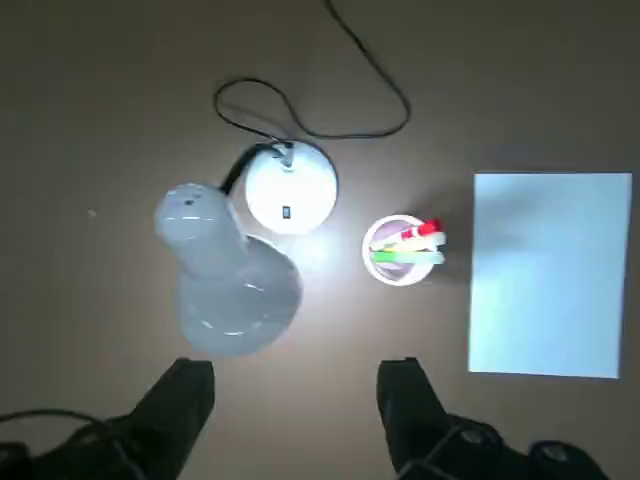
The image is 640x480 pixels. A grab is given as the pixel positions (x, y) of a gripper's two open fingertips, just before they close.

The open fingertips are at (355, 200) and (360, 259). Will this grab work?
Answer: No

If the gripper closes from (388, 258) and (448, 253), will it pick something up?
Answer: Yes

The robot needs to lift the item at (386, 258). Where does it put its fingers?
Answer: [[428, 206], [439, 275]]

